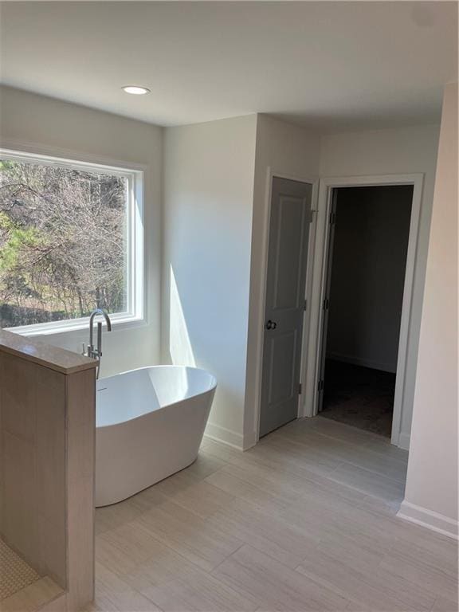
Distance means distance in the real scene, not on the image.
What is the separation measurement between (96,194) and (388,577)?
315 cm

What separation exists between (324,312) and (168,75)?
2405mm

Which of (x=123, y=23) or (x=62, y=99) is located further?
(x=62, y=99)

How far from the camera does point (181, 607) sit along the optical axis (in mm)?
2027

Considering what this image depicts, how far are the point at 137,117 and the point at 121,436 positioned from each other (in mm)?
2322

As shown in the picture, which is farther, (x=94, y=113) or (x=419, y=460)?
(x=94, y=113)

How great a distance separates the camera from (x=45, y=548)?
200 centimetres

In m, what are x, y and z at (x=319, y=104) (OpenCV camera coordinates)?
(0.57, -1.27, 2.88)

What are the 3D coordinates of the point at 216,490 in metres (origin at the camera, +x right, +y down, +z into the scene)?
(-0.09, 1.20, 2.97)

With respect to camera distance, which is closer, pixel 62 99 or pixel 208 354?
pixel 62 99

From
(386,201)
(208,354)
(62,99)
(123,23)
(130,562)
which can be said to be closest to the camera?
(123,23)

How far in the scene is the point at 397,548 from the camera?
246 centimetres

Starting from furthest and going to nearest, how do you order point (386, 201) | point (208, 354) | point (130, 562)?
point (386, 201) > point (208, 354) > point (130, 562)

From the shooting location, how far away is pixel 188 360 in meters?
3.86

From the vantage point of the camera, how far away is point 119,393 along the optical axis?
11.4 ft

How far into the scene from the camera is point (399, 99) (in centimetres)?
271

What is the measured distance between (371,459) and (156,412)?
1.71 m

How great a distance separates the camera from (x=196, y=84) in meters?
2.54

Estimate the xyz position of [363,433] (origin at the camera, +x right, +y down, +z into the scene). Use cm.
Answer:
(114, 108, 388)

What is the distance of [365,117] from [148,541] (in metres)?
3.00

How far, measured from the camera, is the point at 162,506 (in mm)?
2783

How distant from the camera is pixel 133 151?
3.62 meters

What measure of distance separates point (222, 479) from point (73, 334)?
1.50 meters
